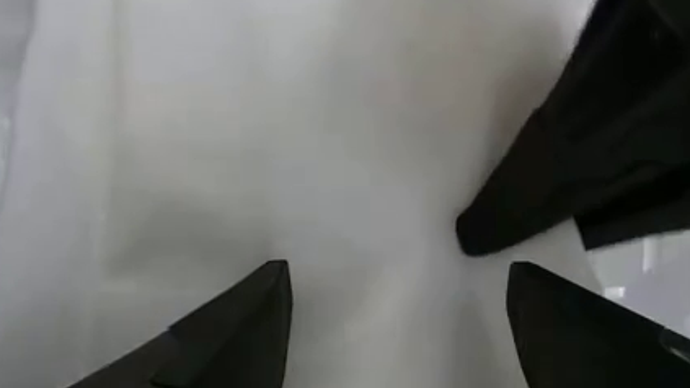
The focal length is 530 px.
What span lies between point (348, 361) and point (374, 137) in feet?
0.206

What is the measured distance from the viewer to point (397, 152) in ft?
0.511

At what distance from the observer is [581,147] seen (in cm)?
11.0

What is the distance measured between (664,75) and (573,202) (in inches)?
1.52

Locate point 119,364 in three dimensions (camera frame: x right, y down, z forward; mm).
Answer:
(-28, 21, 66)

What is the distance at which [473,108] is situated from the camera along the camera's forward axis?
0.557 feet

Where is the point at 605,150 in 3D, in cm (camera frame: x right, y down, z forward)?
(5.4, -0.9, 10.8)

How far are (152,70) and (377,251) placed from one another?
7.4cm

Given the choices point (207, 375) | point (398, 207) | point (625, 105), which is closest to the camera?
point (207, 375)

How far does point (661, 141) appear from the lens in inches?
4.05

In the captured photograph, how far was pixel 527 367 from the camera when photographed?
0.096 meters

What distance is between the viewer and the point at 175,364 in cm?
6.5

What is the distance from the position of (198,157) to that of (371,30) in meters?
0.070

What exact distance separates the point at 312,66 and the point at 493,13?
0.255ft

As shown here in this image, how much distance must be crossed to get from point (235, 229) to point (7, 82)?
59mm

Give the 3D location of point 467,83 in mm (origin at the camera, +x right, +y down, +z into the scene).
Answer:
(40, -36, 173)

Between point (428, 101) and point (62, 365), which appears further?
point (428, 101)

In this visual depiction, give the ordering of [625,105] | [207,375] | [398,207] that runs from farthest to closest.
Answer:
[398,207], [625,105], [207,375]

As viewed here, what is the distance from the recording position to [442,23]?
0.178m

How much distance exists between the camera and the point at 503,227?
13.8cm

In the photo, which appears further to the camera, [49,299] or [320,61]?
[320,61]

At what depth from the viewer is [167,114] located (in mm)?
130
